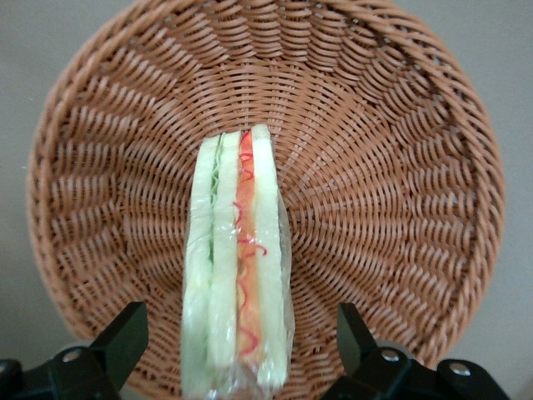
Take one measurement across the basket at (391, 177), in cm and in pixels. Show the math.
True size: about 28.8 cm
Edges: (28, 199), (503, 199)
Size in pixels = 503 - 28 = 475 px
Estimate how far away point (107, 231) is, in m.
0.243
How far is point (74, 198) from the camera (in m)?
0.220
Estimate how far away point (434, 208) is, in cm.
21.9
